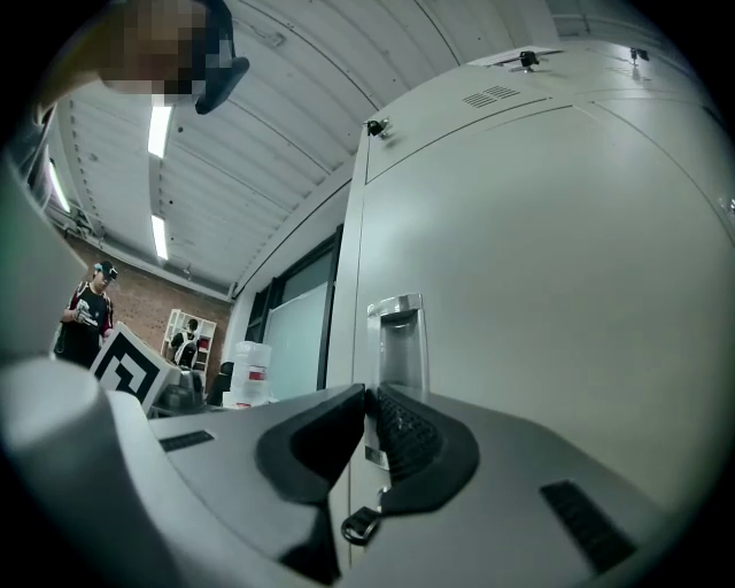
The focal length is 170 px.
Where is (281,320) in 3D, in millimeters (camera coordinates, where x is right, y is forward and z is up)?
(-1165, 2157, -337)

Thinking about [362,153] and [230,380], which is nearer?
[362,153]

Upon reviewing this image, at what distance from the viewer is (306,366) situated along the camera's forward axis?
146.4cm

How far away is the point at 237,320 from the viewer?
2876 millimetres

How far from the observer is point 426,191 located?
0.138 meters

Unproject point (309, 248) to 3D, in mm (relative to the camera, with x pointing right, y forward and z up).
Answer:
(-775, 2135, 611)

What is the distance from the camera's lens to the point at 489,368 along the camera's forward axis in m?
0.067

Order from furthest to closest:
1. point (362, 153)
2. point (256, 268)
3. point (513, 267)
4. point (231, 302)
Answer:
point (231, 302), point (256, 268), point (362, 153), point (513, 267)

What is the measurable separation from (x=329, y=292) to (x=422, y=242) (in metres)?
1.349

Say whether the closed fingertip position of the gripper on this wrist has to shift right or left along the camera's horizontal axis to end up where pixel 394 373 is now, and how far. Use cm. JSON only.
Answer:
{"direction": "right", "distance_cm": 2.3}

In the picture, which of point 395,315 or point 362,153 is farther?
point 362,153

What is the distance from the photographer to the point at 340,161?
1398mm

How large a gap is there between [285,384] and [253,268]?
2185 millimetres

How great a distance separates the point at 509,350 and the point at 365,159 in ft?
1.057

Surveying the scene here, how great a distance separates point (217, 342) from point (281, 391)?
295.3 centimetres

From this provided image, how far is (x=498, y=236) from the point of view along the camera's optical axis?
0.080m

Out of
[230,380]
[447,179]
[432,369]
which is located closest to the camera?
[432,369]

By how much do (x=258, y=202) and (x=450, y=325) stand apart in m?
2.424

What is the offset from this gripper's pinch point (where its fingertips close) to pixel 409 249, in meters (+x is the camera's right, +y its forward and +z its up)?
(0.036, 0.015, 0.086)

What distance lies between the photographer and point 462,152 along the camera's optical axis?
0.387 feet

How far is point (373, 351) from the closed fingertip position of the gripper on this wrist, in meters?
0.019

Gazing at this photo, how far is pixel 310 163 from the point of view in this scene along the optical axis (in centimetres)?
139.1

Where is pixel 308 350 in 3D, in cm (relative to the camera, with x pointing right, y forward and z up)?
(-56.7, 152.2, -51.2)

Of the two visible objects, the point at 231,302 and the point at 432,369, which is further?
the point at 231,302

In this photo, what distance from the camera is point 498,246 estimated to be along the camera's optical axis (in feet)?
0.258

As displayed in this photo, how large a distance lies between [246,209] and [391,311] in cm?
255.5

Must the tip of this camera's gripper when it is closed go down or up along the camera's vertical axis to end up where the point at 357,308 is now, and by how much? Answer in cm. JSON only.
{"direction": "up", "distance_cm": 4.3}
